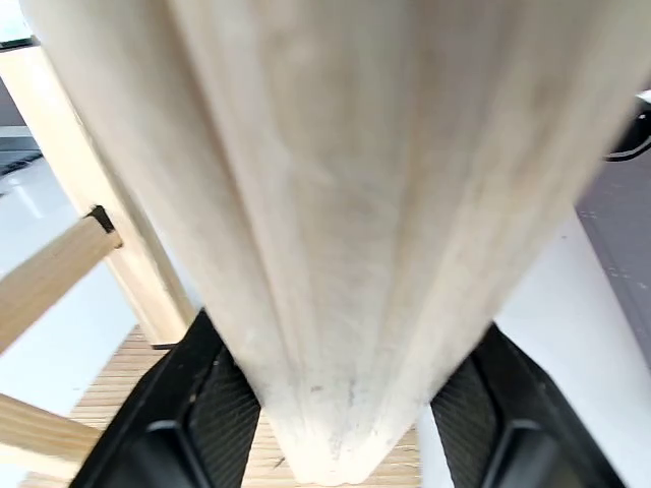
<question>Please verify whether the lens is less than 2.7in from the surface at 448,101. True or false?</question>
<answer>true</answer>
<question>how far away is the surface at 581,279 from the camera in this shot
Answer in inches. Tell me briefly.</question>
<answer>The distance between the lens and the surface at 581,279 is 12.6in.</answer>
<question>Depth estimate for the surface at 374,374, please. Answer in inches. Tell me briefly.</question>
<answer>Measured from the camera, the surface at 374,374 is 2.4in away.</answer>
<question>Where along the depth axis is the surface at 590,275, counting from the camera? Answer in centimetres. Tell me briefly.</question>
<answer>Seen from the camera, the surface at 590,275 lies at a depth of 32.6cm.</answer>
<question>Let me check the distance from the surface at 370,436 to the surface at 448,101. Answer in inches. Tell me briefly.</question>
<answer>The surface at 370,436 and the surface at 448,101 are 3.1in apart.</answer>
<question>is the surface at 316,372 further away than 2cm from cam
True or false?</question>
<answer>true</answer>
